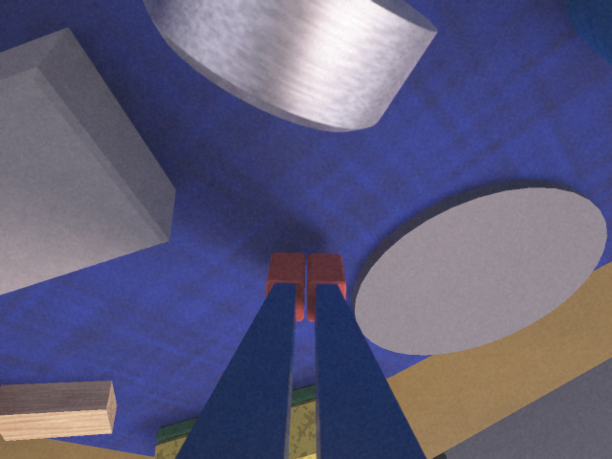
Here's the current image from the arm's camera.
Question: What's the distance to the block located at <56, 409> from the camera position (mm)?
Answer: Somewhere near 142 millimetres.

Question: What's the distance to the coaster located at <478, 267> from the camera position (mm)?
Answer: Somewhere near 134 millimetres.

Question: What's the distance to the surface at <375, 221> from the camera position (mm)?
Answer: Somewhere near 118 millimetres.

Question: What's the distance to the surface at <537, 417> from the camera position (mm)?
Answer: Somewhere near 2243 millimetres.

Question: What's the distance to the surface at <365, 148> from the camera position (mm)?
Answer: Somewhere near 100 millimetres.

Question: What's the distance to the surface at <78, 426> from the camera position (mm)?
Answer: Somewhere near 151 millimetres.

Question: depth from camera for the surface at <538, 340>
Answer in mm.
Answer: 190 millimetres from the camera.

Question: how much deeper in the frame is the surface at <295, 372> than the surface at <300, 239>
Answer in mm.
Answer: Around 53 millimetres, I think.

